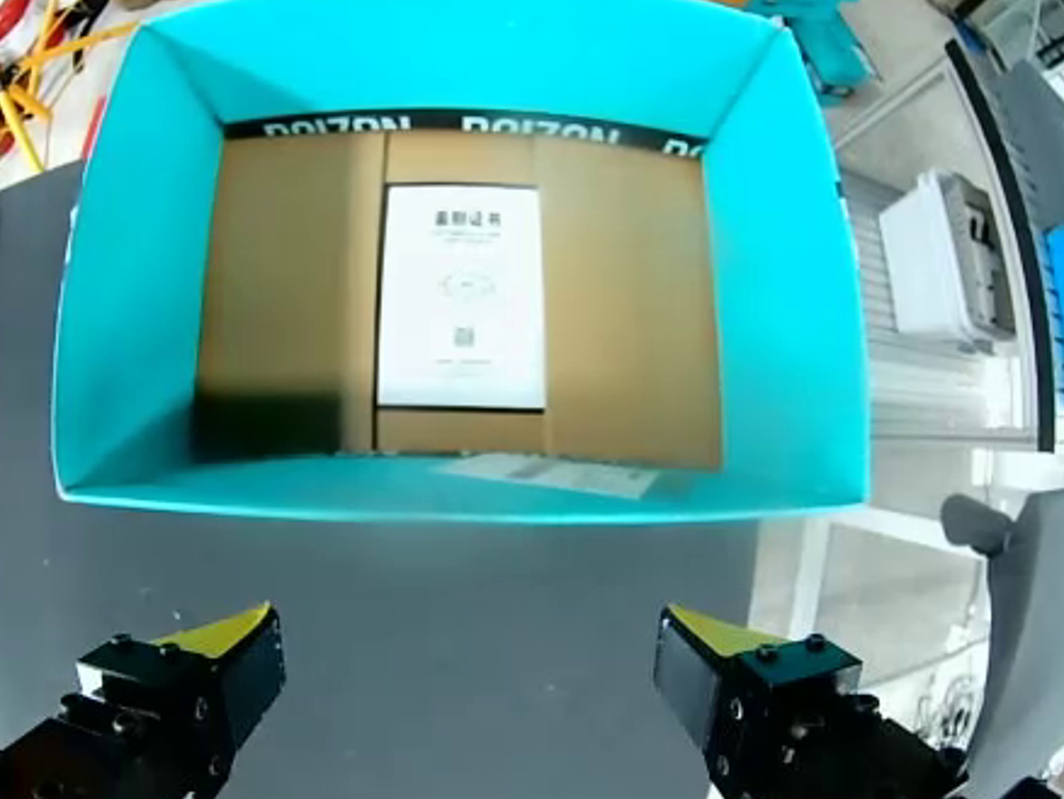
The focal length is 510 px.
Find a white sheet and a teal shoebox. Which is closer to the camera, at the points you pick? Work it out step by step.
White sheet: pixel (460, 302), depth ≈ 34.3 cm
Teal shoebox: pixel (450, 57), depth ≈ 25.6 cm
Depths: 25.6 < 34.3
Closer: teal shoebox
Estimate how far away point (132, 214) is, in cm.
23.5
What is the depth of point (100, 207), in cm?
20.5
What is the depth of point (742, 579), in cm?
35.2
